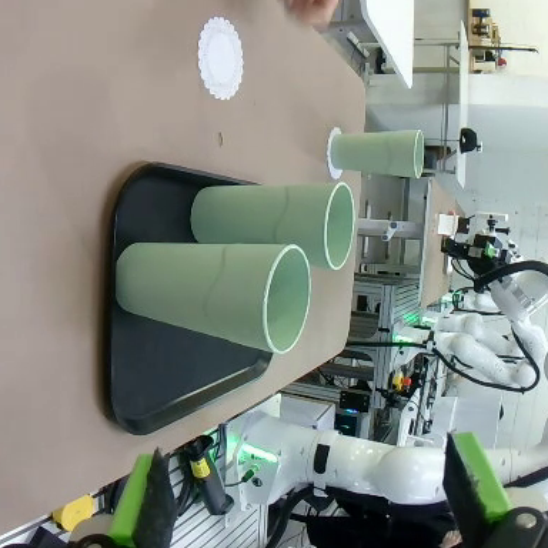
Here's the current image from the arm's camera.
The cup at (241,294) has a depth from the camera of 0.373 meters.
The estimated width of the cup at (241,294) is 0.071 meters.
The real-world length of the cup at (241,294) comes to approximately 0.170 meters.
